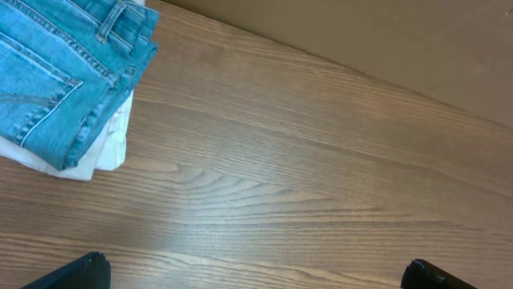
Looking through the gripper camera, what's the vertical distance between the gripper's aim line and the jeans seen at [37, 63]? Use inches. Shift 0.7 inches up to line up.
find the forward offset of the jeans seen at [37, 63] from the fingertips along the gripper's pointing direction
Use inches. 11.0 inches along the approach axis.
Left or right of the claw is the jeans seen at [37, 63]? Should be left.
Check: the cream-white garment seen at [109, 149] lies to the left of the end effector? Yes.
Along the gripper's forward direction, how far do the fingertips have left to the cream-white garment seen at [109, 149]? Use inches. 11.7 inches in the pointing direction.
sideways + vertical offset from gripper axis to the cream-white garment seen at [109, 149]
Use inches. Go 7.7 inches left and 3.7 inches down.
